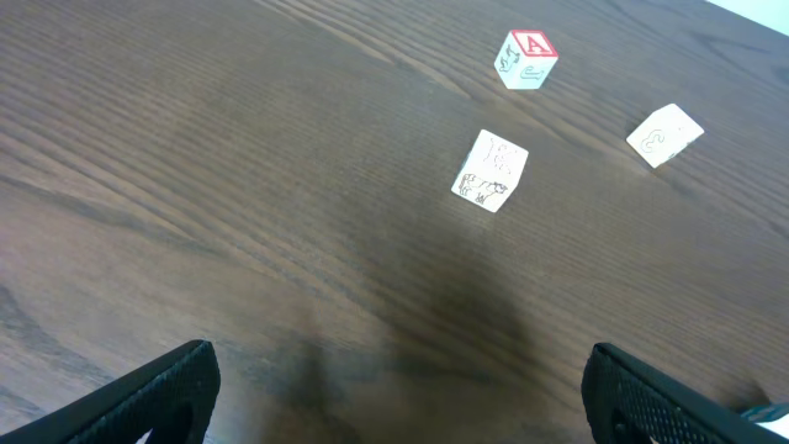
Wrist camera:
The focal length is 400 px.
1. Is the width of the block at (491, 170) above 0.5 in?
yes
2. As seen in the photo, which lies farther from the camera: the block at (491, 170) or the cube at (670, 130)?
cube
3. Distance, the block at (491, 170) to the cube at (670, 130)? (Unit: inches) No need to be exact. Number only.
6
